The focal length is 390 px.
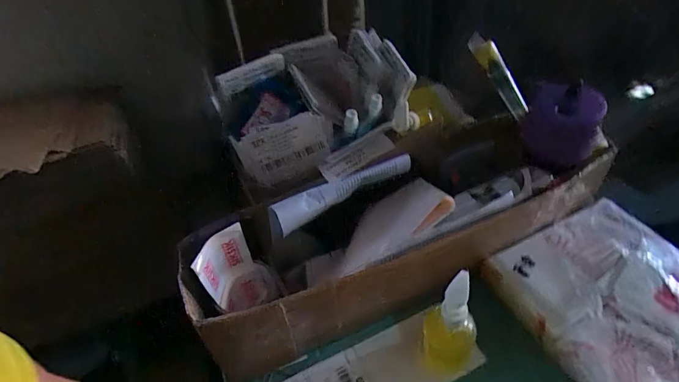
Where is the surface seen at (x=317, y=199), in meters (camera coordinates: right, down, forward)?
(-0.029, 0.011, 0.520)

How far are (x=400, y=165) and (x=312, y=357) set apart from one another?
0.959 ft

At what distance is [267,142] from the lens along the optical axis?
509 millimetres

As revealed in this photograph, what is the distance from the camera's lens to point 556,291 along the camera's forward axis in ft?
1.672

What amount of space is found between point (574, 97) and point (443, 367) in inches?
15.31

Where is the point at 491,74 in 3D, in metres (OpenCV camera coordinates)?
(0.241, -0.185, 0.623)

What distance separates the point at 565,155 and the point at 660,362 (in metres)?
0.266

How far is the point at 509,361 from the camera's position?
0.497 metres

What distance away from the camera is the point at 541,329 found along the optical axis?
49.9 cm

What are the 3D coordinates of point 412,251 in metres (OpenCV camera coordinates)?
(0.088, 0.073, 0.473)

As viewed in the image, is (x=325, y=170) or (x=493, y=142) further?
(x=493, y=142)

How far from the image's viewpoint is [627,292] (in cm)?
48.4

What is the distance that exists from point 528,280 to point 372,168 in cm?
25.9

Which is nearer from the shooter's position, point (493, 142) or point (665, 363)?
point (665, 363)

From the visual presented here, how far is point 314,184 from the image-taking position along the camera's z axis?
21.50 inches

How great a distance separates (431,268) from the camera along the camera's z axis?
1.715 ft

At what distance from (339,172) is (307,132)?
6.7 cm

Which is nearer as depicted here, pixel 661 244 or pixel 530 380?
pixel 530 380

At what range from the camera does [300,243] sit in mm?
585

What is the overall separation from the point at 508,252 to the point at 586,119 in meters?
0.202

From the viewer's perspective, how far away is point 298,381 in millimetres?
514
